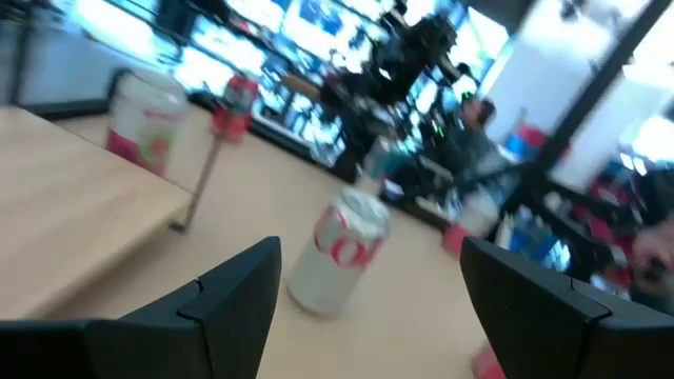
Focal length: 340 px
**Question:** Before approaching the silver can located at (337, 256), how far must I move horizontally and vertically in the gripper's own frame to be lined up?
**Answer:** 0.013 m left and 0.114 m down.

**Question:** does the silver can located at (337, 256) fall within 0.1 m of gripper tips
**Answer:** No.

